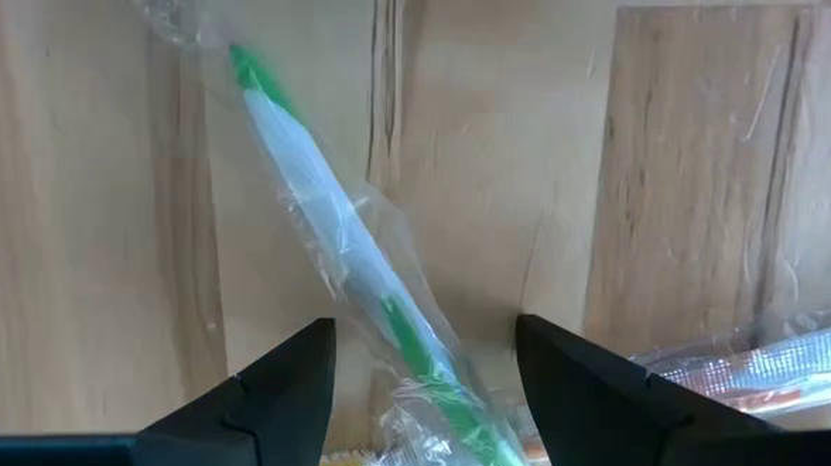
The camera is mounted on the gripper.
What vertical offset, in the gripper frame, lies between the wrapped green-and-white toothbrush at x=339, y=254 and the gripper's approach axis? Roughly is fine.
Up: 2 cm
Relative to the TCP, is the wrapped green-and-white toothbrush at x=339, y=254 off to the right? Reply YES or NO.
NO
